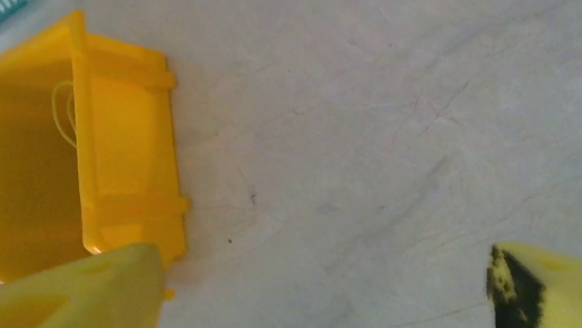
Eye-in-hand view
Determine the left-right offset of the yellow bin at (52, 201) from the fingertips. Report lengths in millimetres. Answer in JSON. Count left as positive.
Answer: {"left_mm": 200}
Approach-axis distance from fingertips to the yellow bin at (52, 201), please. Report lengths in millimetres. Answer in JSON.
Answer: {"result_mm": 193}
